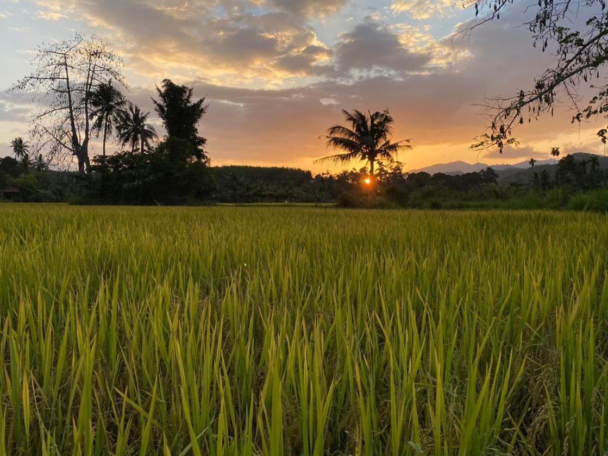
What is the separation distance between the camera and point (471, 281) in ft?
4.63

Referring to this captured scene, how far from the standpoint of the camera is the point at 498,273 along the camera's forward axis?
1650mm

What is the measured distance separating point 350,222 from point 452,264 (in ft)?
10.8

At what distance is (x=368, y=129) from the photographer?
26.1m

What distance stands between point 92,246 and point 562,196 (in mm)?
14155

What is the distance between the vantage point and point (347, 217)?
7028 millimetres

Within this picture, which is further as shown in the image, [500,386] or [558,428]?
[500,386]

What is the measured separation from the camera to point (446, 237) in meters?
3.24

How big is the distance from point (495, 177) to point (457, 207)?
49.8 m

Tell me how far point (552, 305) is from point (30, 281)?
7.08 ft

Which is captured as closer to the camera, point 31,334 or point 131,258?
point 31,334

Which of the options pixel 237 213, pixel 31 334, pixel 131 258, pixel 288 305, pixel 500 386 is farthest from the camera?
pixel 237 213

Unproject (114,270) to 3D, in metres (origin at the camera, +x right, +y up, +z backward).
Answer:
(-1.08, -0.24, -2.12)

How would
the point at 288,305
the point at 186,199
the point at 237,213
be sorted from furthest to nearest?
1. the point at 186,199
2. the point at 237,213
3. the point at 288,305

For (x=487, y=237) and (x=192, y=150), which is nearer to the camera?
(x=487, y=237)

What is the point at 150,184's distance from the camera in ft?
75.8

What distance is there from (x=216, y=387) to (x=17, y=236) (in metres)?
3.64

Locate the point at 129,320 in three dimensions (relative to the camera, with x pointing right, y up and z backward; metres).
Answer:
(-0.56, -0.30, -1.19)

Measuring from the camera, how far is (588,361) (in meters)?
0.77

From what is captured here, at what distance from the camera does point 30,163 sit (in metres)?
61.6

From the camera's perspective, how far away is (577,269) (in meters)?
1.69

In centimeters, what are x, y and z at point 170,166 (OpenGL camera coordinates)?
(-850, 391, -2362)

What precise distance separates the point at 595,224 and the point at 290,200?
42547 mm
